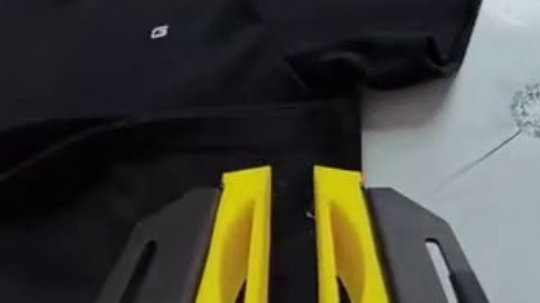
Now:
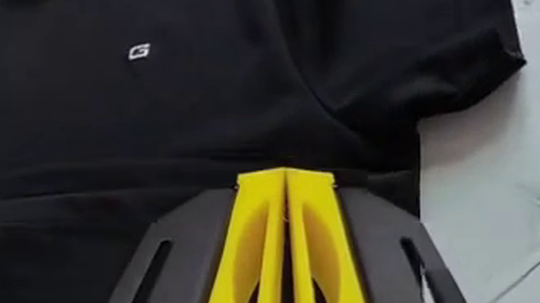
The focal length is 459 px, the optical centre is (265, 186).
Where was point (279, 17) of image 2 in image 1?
[309, 123]
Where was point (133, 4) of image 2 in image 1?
[181, 80]
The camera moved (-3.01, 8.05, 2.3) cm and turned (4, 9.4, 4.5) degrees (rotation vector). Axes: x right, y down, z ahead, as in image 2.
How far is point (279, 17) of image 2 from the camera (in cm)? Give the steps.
Same point in image 1: (309, 123)
Lens distortion: too large to triangulate
Depth ≈ 26.2 cm
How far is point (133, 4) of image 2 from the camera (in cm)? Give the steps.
Same point in image 1: (181, 80)
Lens distortion: too large to triangulate
Depth ≈ 30.7 cm
